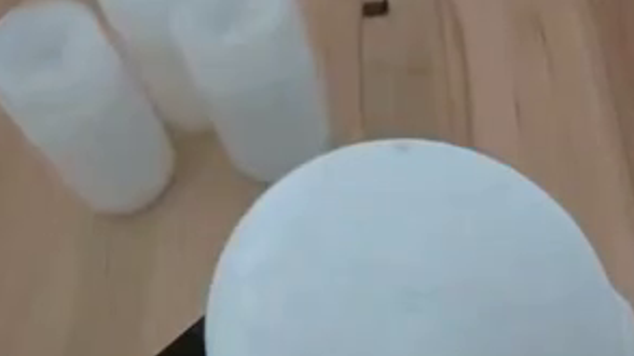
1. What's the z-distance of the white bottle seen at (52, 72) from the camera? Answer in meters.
0.173 meters
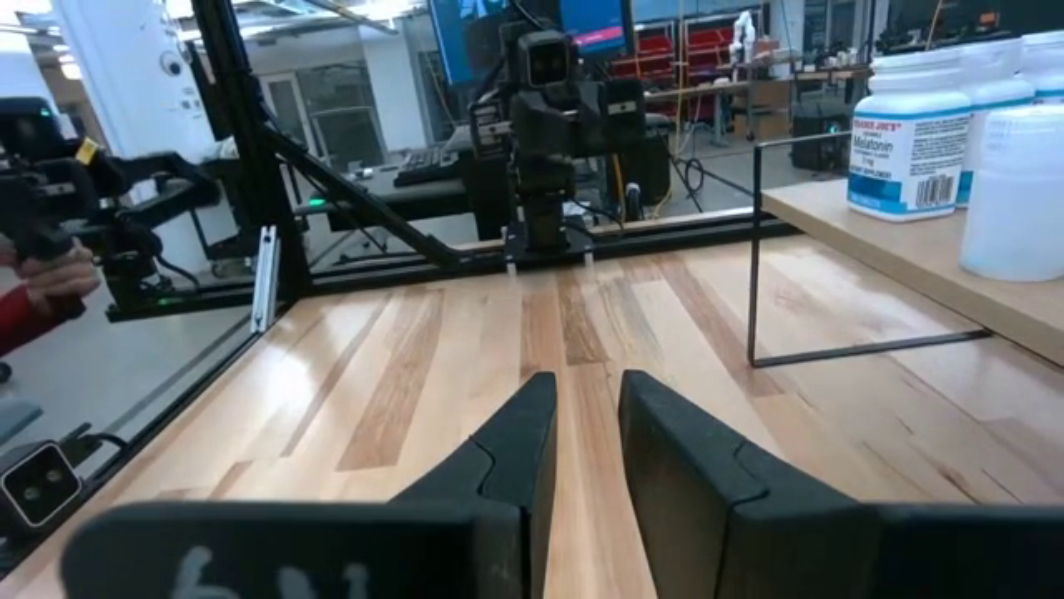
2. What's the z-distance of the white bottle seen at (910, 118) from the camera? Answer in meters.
0.270 meters
